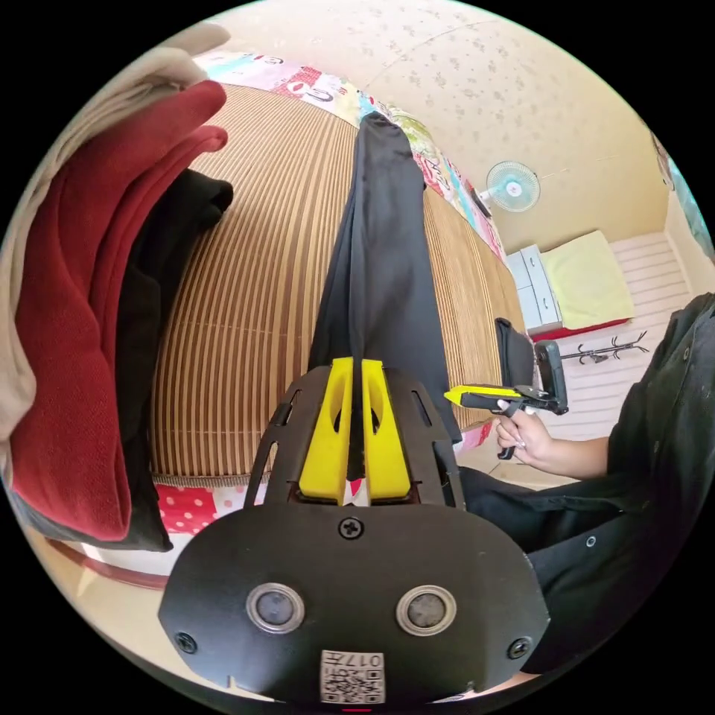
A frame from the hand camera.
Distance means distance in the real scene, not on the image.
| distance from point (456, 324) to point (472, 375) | 0.13 m |
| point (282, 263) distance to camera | 0.23 m |
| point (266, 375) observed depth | 0.21 m |
